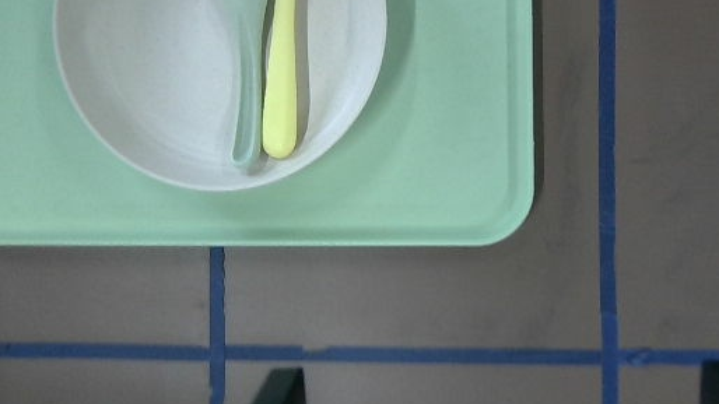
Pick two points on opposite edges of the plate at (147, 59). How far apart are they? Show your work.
Actual span ≈ 20.4 cm
Edge pixels: (53, 19), (385, 19)
Span in the image = 385 - 53 = 332 px
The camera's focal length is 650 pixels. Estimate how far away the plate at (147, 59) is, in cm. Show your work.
Depth = focal length × actual span / span in the image = 650 × 20.4 / 332 = 39.9 cm
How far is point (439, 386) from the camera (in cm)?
40.7
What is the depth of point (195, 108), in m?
0.409
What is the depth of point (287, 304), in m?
0.409
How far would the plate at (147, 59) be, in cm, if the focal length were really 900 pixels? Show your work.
Depth = focal length × actual span / span in the image = 900 × 20.4 / 332 = 55.3 cm
